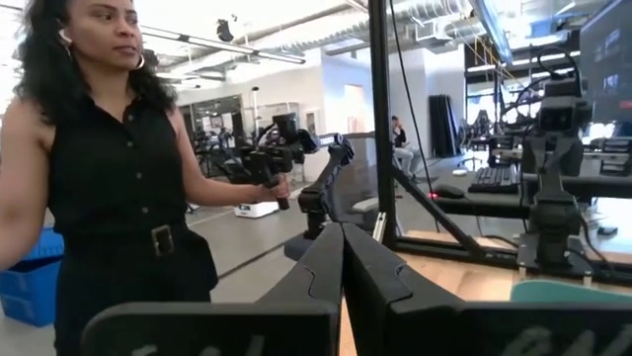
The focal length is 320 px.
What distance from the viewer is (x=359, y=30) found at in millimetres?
4691

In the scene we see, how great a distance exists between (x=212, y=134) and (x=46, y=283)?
2937 mm

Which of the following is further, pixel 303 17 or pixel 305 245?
pixel 303 17

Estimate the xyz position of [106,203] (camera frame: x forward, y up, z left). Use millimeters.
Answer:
(640, -49, 419)

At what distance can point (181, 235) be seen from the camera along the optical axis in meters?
0.78

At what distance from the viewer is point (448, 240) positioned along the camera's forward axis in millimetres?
843

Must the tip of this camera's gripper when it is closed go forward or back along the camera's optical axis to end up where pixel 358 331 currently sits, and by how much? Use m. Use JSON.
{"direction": "back", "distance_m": 0.027}

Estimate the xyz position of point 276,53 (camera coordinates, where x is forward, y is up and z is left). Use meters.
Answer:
(4.830, 1.892, 0.553)

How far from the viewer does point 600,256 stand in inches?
27.11

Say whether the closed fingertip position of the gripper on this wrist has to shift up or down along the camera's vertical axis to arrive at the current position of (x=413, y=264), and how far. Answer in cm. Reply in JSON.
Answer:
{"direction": "down", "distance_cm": 18.3}

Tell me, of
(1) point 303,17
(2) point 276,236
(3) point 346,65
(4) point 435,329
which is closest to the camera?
(4) point 435,329

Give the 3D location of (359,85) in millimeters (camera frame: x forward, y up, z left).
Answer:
(5110, 1493, -743)

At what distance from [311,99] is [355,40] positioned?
1.15 metres

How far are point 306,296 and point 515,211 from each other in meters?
1.13

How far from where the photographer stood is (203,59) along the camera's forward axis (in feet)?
15.78

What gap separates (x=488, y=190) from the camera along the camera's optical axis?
1126mm

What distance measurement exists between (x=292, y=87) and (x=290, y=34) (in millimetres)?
763

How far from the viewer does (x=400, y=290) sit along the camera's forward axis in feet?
0.20

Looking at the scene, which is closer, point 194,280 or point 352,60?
point 194,280

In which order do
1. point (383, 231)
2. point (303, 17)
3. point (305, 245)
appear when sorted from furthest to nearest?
point (303, 17) → point (305, 245) → point (383, 231)

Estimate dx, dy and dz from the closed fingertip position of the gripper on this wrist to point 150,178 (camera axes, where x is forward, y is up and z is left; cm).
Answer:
(59.4, 2.0, 37.0)

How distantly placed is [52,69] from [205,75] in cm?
460.1

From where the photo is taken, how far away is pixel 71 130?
2.058 feet

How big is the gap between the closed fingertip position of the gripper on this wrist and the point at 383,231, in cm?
73.9

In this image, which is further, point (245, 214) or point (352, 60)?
point (352, 60)

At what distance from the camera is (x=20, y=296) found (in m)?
2.06

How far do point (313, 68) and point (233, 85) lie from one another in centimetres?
125.7
